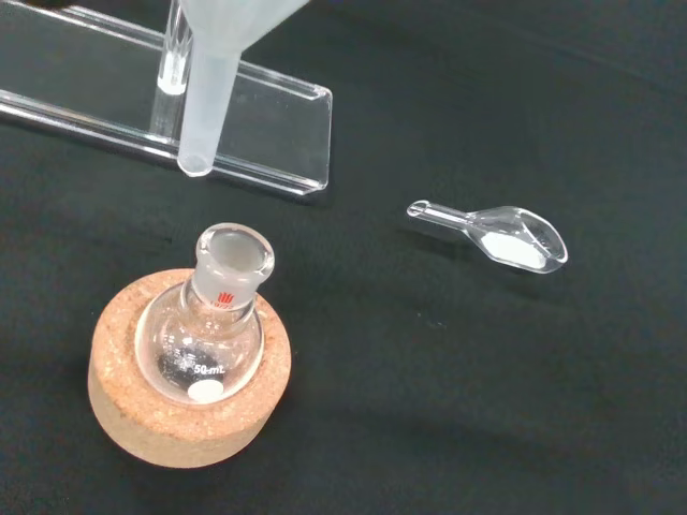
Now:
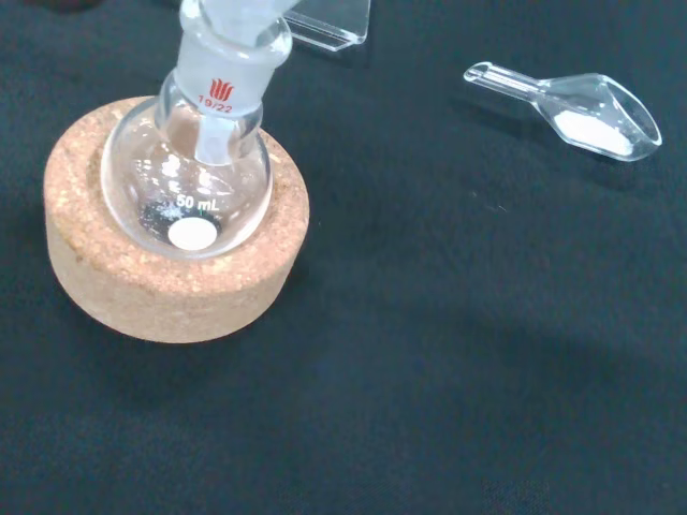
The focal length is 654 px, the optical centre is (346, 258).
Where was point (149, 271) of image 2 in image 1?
[176, 422]
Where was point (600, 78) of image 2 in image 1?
[516, 210]
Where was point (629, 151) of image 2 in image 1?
[543, 264]
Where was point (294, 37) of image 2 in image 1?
[269, 185]
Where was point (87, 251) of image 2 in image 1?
[129, 410]
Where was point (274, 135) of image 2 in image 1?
hidden
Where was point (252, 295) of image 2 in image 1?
[251, 430]
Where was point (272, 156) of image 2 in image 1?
[261, 314]
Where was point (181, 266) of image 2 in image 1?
[199, 415]
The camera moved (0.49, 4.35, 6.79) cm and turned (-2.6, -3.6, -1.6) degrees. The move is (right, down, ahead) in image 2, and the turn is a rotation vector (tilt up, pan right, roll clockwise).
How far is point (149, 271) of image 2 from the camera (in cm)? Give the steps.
In image 1: (176, 422)
Lens distortion: small
Without the rotation = (176, 422) rotated by (2.6, 3.6, 1.6) degrees = (217, 385)
Shift in y = 385 - 271 = 114 px
Pixels from centre = 385 - 258 = 127 px
Depth = (focal length * move down - pixels from centre * move ahead) / shift = (654 * 4.35 - 127 * 6.79) / 114 = (2844.9 - 862.33) / 114 = 1982.57 / 114 = 17.4 cm
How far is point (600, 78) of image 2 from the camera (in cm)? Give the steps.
In image 1: (516, 210)
Lens distortion: small
Without the rotation = (516, 210) rotated by (2.6, 3.6, 1.6) degrees = (563, 184)
Shift in y = 184 - 78 = 106 px
Pixels from centre = 184 - 258 = -74 px
Depth = (focal length * move down - pixels from centre * move ahead) / shift = (654 * 4.35 - (-74) * 6.79) / 106 = (2844.9 - (-502.46)) / 106 = 3347.36 / 106 = 31.6 cm
